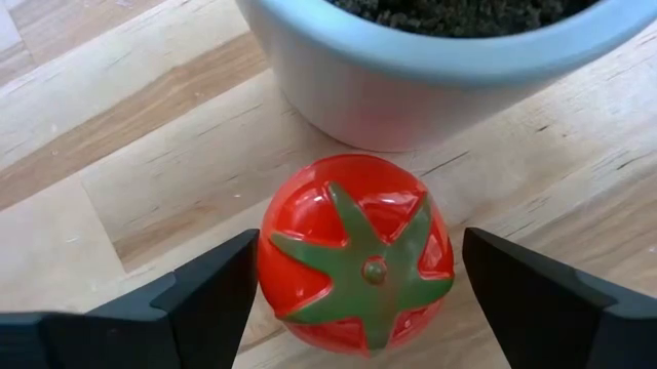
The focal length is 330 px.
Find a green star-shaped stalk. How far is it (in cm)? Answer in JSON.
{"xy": [380, 287], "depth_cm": 7.7}
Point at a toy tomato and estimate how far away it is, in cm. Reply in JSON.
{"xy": [356, 259], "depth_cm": 7.7}
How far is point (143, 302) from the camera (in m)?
0.061
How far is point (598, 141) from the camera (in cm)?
12.6
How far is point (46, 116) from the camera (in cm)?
12.9
